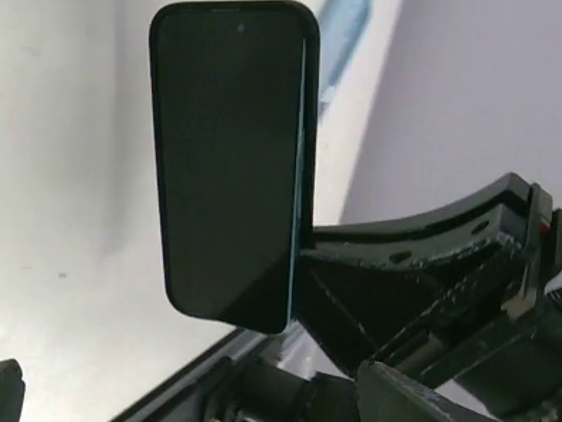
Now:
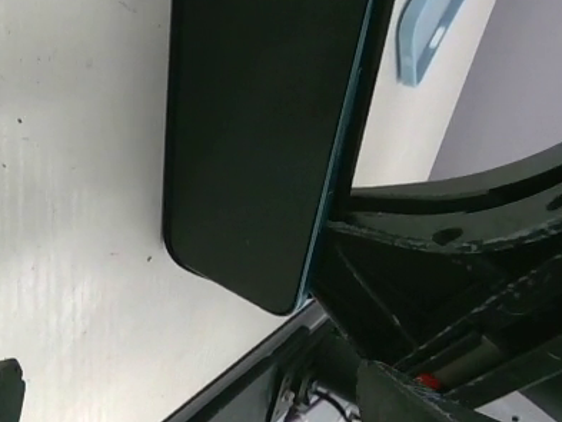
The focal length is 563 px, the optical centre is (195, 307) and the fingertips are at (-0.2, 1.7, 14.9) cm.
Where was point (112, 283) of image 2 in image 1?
[25, 299]
